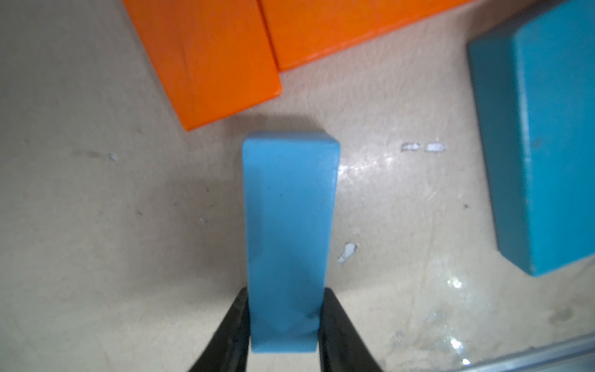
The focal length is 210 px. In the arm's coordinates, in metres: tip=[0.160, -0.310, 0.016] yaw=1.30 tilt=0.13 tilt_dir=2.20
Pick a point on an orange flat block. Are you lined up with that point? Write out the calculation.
Orange flat block: at (209, 58)
Spot straight below the gripper: (289, 299)
Gap right in the image ≈ -0.020 m
Gap up in the image ≈ 0.089 m
Image right, in the arm's axes = (cos(yaw), sin(yaw)) = (cos(1.30), sin(1.30)) = (0.267, 0.964)
Image up, in the arm's axes = (-sin(yaw), cos(yaw)) = (-0.964, 0.267)
Move = gap right · image right + gap up · image up = -0.020 · (0.267, 0.964) + 0.089 · (-0.964, 0.267) = (-0.091, 0.004) m
Goal = tip + move = (0.160, -0.310) + (-0.091, 0.004) = (0.069, -0.306) m
Length of the move = √((-0.091)² + 0.004²) = 0.091 m
Lined up (within 0.02 m)? 0.091 ≥ 0.02, so no
